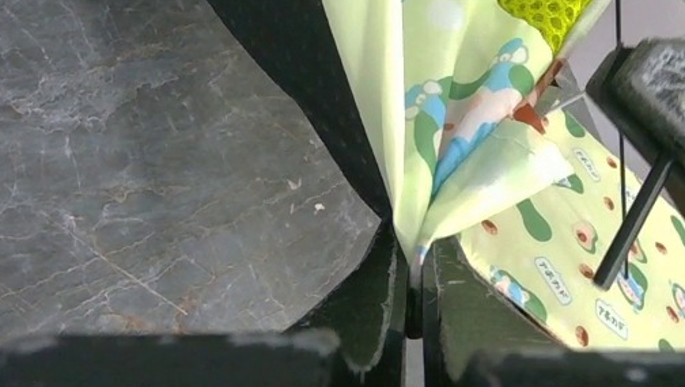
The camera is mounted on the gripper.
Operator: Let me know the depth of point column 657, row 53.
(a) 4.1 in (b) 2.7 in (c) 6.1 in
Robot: a
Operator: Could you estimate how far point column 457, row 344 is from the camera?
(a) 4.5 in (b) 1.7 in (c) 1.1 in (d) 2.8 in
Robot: d
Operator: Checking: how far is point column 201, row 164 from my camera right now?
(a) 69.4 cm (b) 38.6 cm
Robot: b
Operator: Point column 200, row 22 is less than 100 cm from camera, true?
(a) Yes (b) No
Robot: a
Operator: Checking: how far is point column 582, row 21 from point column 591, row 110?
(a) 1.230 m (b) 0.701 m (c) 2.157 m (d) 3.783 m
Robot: b
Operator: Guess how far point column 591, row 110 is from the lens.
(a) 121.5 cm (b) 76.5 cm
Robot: b
